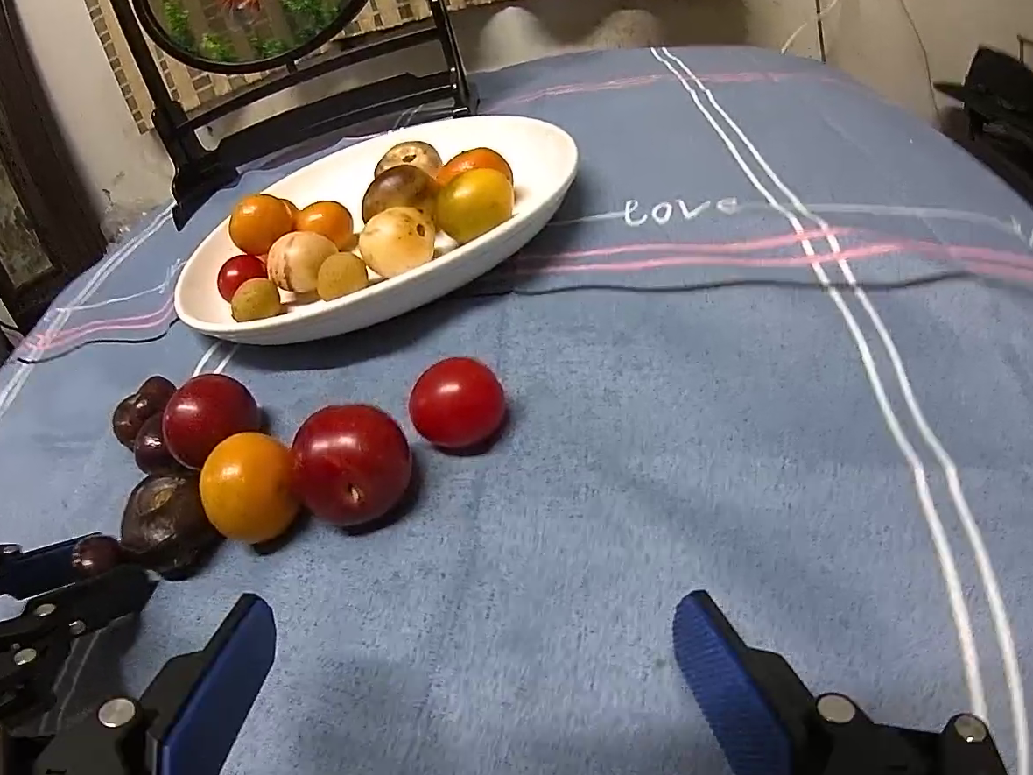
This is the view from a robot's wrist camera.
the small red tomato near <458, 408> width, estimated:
1.2 in
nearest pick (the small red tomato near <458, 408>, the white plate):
the small red tomato
